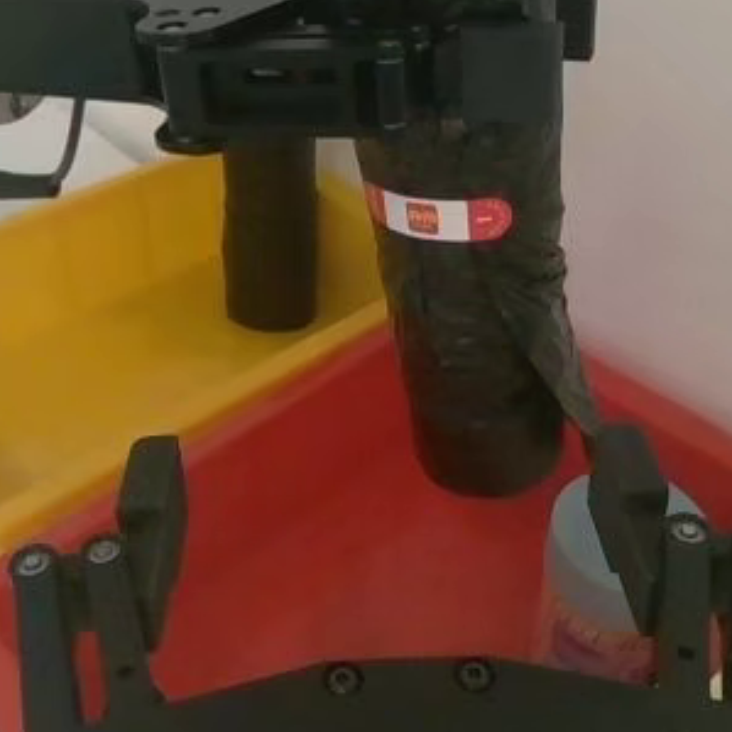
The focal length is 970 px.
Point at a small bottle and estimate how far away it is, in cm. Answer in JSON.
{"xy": [586, 632], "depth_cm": 29.6}
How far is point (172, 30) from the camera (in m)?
0.183
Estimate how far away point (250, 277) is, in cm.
48.0
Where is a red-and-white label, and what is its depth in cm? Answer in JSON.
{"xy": [439, 219], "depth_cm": 20.9}
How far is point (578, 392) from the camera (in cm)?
23.2
